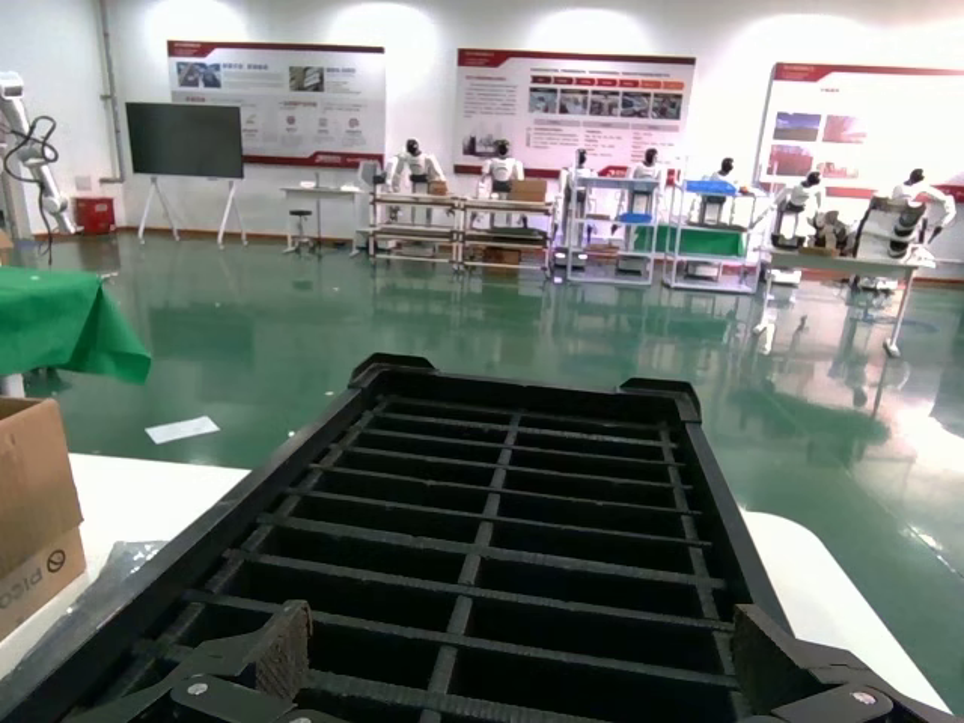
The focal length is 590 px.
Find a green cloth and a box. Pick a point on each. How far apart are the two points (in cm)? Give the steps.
Green cloth: at (62, 323), depth ≈ 174.9 cm
Box: at (41, 550), depth ≈ 47.7 cm
Offset in the image plane ≈ 94.5 cm
Depth offset = 174.9 - 47.7 = 127.2 cm
Total distance = √(offset in the image plane² + depth offset²) = √(94.5² + 127.2²) = 158.5 cm
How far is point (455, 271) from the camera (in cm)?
722.8
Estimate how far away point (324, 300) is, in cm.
539.9
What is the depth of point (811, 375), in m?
3.912
